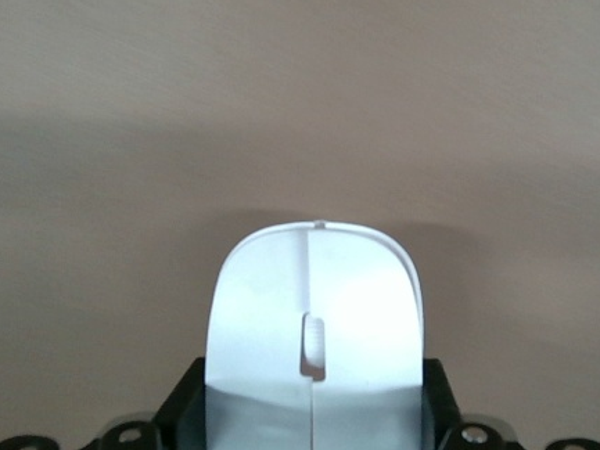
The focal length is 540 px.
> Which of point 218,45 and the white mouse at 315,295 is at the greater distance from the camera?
Point 218,45.
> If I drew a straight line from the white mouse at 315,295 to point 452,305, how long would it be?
7.1cm.
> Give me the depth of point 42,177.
19.7cm.
